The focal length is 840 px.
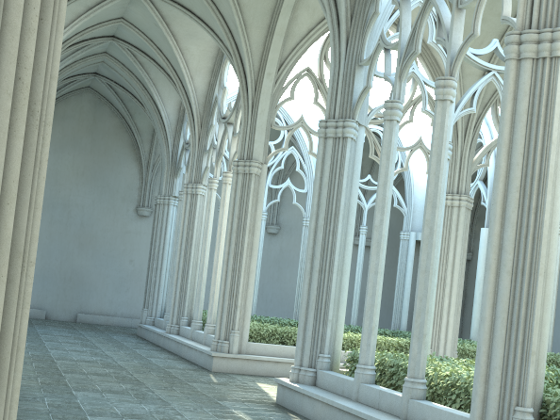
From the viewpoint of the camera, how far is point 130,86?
2427 centimetres

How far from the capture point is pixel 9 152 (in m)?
2.36

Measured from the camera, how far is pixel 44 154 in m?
2.46

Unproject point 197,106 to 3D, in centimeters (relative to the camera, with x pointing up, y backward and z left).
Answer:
(250, -2049, 201)

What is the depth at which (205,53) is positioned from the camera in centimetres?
1990

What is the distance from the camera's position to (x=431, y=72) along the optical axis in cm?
1777

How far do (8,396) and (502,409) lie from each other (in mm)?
5595

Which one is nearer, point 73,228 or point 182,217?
point 182,217

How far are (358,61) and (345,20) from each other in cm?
61

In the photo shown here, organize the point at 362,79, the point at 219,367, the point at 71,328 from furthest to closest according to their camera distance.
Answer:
the point at 71,328 > the point at 219,367 > the point at 362,79

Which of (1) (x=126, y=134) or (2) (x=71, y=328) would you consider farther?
(1) (x=126, y=134)

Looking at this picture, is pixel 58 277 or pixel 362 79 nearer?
pixel 362 79

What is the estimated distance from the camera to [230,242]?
16100mm

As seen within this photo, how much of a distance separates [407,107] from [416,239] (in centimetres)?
957

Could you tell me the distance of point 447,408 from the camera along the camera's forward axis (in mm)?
8274

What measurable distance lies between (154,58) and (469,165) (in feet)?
28.2

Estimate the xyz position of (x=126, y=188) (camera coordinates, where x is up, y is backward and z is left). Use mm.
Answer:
(706, -28179, 5159)

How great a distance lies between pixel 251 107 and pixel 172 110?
7.78m

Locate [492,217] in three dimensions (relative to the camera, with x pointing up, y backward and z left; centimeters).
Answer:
(-7, -739, -187)

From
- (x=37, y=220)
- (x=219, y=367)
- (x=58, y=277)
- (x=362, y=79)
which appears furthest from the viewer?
(x=58, y=277)

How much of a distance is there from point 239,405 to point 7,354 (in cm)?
907

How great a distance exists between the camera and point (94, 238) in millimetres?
27729

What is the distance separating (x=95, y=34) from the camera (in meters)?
21.2
